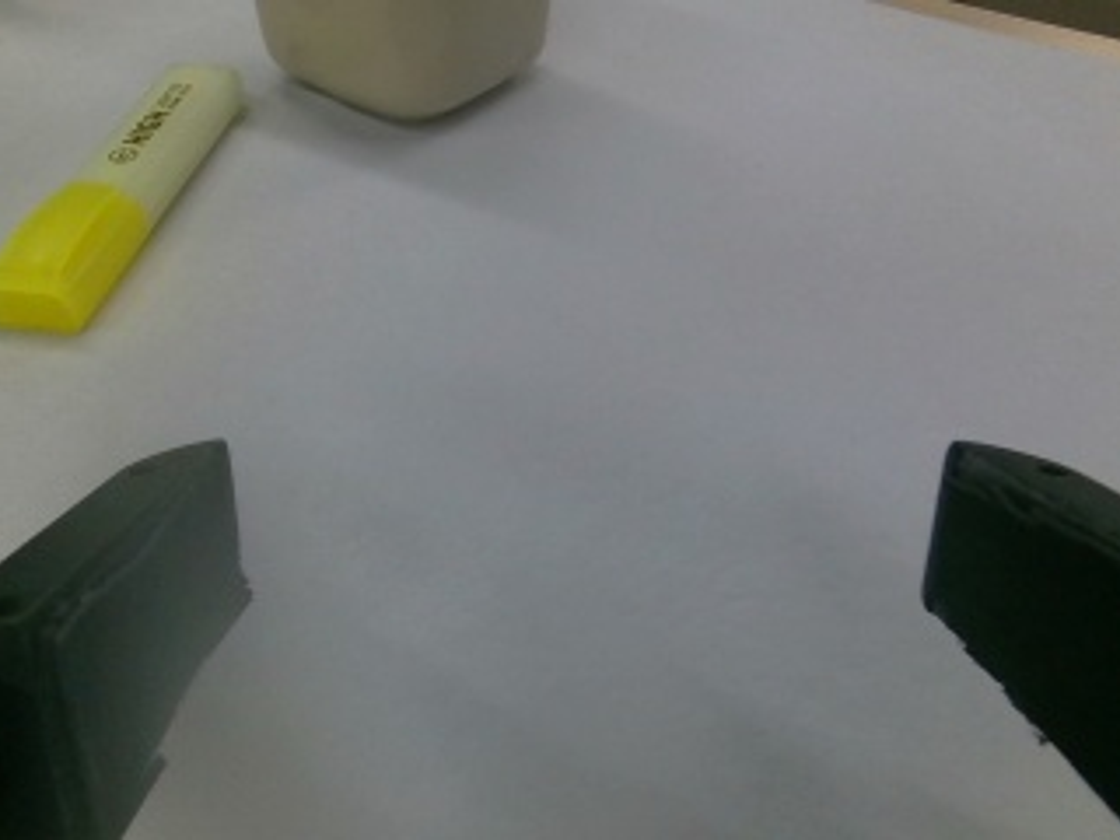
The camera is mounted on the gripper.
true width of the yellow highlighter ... 0.02 metres.
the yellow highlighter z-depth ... 0.17 metres.
